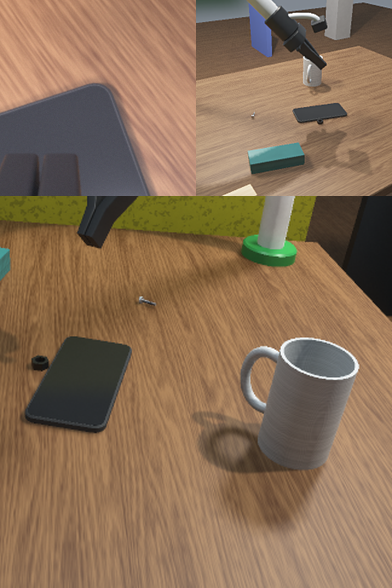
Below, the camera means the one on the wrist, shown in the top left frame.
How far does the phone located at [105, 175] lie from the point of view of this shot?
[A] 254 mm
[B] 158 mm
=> [A]
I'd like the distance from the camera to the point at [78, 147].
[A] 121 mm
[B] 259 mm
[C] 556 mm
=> [B]
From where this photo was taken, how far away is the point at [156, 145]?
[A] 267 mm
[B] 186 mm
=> [A]
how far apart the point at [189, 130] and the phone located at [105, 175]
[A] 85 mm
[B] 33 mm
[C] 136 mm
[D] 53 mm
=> [D]
